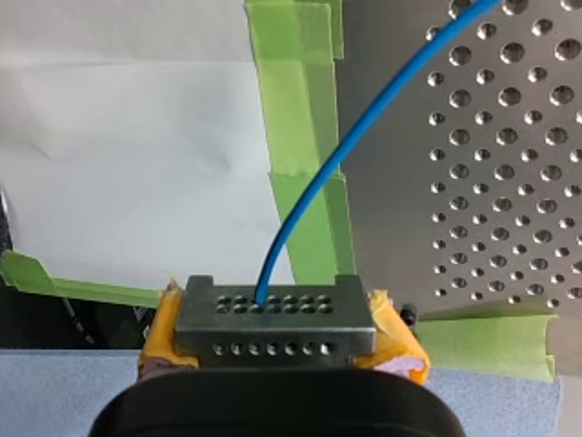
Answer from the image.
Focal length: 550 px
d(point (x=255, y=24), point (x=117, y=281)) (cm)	27.3
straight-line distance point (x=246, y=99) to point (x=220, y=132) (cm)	2.9
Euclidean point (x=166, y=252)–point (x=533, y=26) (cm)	27.5
